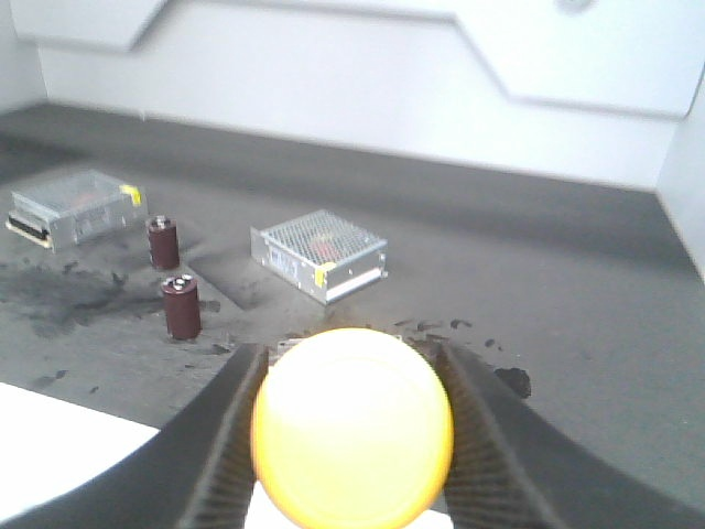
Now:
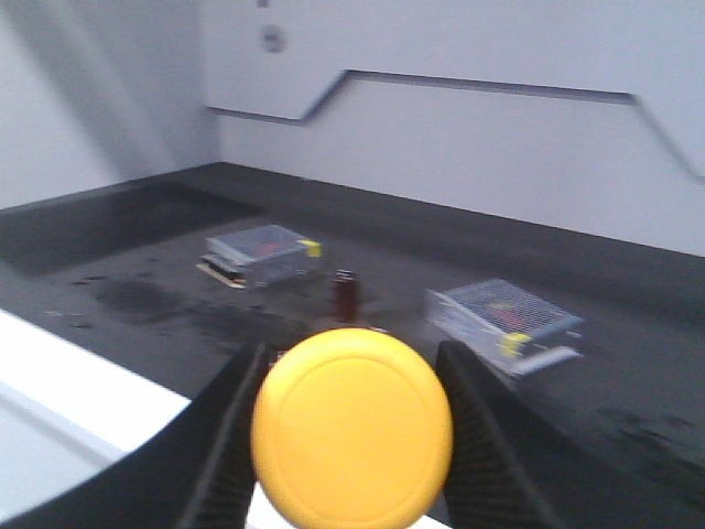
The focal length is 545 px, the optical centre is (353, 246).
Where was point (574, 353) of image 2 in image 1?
[379, 274]
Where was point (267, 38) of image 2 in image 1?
out of view
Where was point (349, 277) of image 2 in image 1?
[163, 223]
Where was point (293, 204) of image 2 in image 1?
[123, 146]
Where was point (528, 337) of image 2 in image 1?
[340, 266]
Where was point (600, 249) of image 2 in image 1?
[428, 171]
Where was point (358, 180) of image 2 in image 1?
[197, 114]
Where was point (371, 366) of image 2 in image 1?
moved
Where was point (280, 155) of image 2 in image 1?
[109, 92]
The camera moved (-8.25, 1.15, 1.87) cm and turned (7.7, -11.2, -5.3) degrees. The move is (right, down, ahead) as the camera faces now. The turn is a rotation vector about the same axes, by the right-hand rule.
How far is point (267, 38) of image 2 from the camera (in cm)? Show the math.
In image 1: out of view, so can't triangulate
Depth ≈ 112.5 cm
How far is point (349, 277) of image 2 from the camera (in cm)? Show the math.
In image 1: (163, 223)
Lens distortion: small
With the camera's turn undone = (163, 223) rotated by (-7.7, 11.2, 5.3) degrees = (275, 284)
Disparity in x = 275 - 349 = -74 px
Pixels from centre = 275 - 353 = -78 px
Depth = (focal length · move right - pixels from centre · move ahead) / disparity = (545 · (-8.25) - (-78) · 1.87) / (-74) = (-4496.25 - (-145.86)) / (-74) = -4350.39 / (-74) = 58.8 cm
